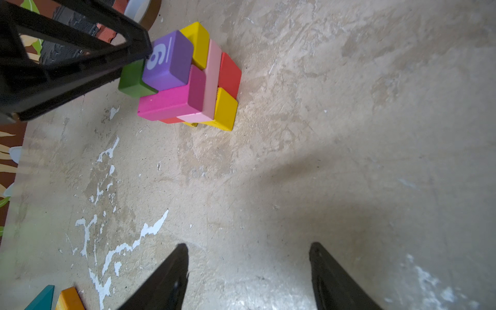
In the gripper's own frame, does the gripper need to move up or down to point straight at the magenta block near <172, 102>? up
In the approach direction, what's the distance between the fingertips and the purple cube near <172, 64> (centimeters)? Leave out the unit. 6.1
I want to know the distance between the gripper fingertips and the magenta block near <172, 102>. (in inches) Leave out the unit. 4.1
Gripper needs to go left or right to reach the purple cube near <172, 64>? left
